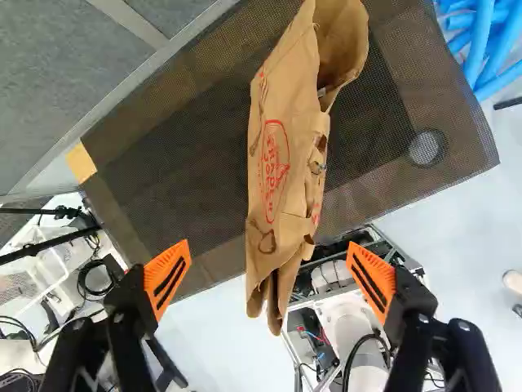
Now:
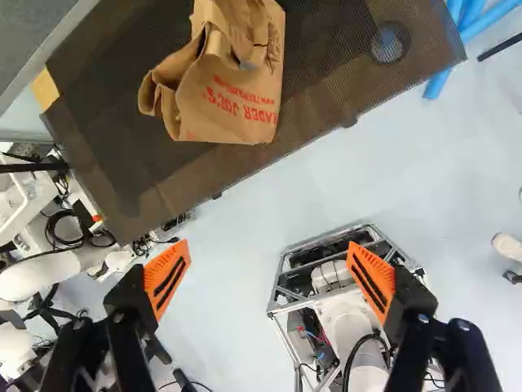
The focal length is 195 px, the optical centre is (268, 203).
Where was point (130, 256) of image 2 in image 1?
hidden
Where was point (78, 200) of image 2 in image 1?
[109, 254]
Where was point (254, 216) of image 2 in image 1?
hidden
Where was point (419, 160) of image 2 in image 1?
[434, 202]
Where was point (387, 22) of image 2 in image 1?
[426, 130]
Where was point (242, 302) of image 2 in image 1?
[259, 332]
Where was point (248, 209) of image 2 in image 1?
hidden
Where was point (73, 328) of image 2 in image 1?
on the gripper
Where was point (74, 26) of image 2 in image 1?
[111, 107]
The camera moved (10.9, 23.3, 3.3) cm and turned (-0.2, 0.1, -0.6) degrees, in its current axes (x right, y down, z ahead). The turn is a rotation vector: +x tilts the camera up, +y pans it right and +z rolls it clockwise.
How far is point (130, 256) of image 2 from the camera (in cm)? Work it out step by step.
In image 1: hidden, so can't triangulate
Depth ≈ 93.2 cm
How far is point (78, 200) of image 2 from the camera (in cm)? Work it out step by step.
In image 1: (109, 254)
Lens distortion: small
With the camera's turn undone = (109, 254) rotated by (0.2, -0.1, 0.6) degrees = (108, 252)
Disparity in y = 252 - 200 = 52 px
Pixels from centre = 252 - 203 = 49 px
Depth = (focal length · move down - pixels from centre · move ahead) / disparity = (195 · 23.3 - 49 · 3.3) / 52 = (4543.5 - 161.7) / 52 = 4381.8 / 52 = 84.3 cm
